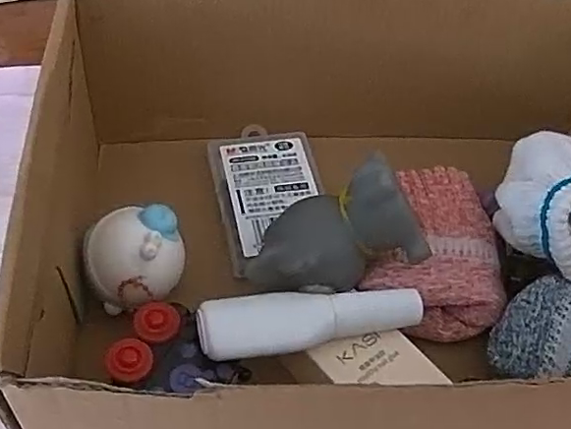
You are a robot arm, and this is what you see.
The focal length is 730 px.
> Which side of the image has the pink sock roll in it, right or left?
right
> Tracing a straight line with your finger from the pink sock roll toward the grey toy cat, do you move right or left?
left
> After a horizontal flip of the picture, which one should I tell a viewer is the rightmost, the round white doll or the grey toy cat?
the round white doll
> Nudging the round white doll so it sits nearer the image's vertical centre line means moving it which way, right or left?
right
